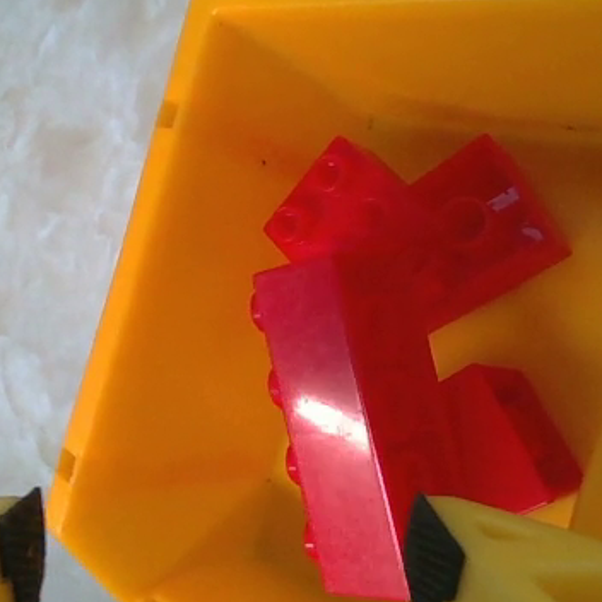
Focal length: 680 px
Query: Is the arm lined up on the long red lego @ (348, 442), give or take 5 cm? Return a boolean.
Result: true
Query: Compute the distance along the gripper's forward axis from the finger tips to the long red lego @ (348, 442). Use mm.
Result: ~34 mm
